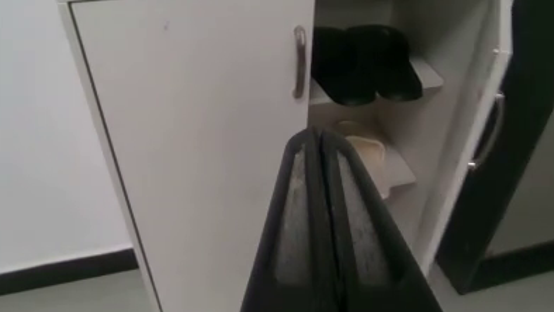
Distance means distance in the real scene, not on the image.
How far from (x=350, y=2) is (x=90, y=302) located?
2.898 feet

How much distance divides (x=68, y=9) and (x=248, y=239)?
0.44 m

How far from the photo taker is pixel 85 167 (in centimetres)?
93.1

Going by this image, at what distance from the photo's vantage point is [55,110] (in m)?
0.84

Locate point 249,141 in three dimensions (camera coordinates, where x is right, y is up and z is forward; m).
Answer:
(-0.037, 0.020, 0.619)

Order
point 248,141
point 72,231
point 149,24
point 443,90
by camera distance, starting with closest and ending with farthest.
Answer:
point 149,24
point 248,141
point 443,90
point 72,231

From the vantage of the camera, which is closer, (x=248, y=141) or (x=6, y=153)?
(x=248, y=141)

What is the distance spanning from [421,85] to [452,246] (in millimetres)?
527

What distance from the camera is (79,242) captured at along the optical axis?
41.72 inches

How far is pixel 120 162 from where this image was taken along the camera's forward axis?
577 mm

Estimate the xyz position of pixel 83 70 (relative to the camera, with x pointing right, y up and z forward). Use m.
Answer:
(-0.201, 0.088, 0.483)

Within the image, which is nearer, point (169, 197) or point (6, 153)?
point (169, 197)

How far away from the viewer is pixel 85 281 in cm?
112.4

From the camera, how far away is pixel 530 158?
0.80 meters

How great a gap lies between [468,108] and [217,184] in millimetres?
391

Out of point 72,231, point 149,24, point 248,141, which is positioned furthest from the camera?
point 72,231

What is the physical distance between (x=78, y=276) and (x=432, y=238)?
825 millimetres

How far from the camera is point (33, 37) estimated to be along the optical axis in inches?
29.41

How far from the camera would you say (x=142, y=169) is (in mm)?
595

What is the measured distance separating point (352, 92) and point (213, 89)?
0.24 meters

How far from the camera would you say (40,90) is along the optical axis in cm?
80.6

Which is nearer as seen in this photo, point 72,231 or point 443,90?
point 443,90

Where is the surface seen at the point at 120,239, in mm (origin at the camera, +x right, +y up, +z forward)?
(-367, -196, 1082)
